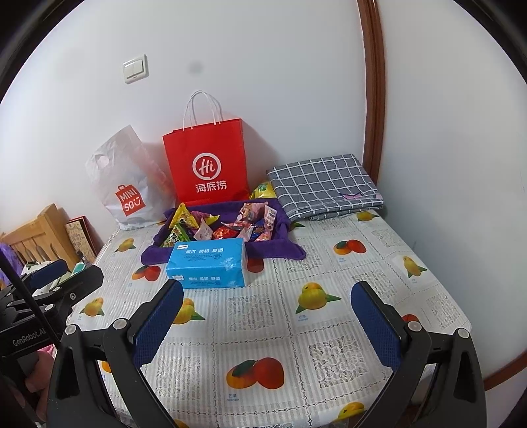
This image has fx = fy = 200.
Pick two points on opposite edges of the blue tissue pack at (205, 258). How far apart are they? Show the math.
Real size: about 9.7 cm
Edges: (205, 240), (207, 288)
Size in pixels = sqrt((207 - 205)^2 + (288 - 240)^2) = 48 px
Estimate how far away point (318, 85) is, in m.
0.542
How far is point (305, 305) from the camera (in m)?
0.332
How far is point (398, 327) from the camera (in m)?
0.064
